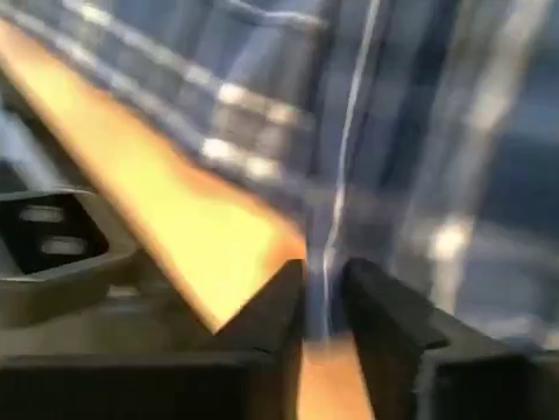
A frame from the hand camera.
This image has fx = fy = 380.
The point at (260,282) and the point at (351,328): distance (millimeters)?
Answer: 47 mm.
What depth would a depth sensor at the camera report for the point at (468,65) (millimeters)?
Answer: 91 mm.
What is the depth value of the point at (260,282) (millimeters)?
Answer: 137 mm.
For this image, determine the depth of the point at (355,387). Use millimeters.
Answer: 120 mm.
Please determine how far apart the point at (355,387) and the point at (468,65) are. Use millimeters.
Answer: 99 mm.
Give the depth of the point at (204,195) relative to the camera. Use millimeters.
Answer: 148 mm.
Which sits further from the lens, the point at (351,328) or the point at (80,184)?
Answer: The point at (80,184).
